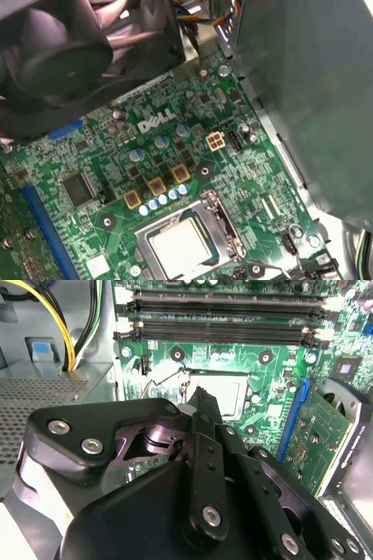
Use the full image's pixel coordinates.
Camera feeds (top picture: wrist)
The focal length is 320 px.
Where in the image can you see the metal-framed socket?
(231, 229)

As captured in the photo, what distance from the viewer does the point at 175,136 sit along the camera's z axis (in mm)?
220

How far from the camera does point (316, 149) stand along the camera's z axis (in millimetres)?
163

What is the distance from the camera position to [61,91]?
0.14m

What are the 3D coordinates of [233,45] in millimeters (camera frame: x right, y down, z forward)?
(33, -67, 225)

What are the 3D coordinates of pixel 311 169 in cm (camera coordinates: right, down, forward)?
(7.6, 1.8, 18.8)

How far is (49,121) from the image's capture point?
0.17 metres

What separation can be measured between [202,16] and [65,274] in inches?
7.26

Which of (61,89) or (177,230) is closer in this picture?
(61,89)

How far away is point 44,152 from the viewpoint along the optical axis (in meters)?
0.23

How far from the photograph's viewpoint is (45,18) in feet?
0.36

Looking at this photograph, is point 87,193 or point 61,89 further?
point 87,193

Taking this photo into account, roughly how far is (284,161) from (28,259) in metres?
0.17

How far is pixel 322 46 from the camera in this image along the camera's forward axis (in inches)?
4.23

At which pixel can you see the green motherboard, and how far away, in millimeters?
(195, 152), 219 millimeters

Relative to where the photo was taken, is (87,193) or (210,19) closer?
(210,19)

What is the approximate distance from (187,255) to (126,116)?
103mm

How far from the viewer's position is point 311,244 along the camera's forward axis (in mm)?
206

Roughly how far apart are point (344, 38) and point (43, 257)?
19.9 centimetres

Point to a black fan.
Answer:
[58,56]

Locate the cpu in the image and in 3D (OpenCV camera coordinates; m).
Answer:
[179, 246], at (-0.005, 0.071, 0.207)
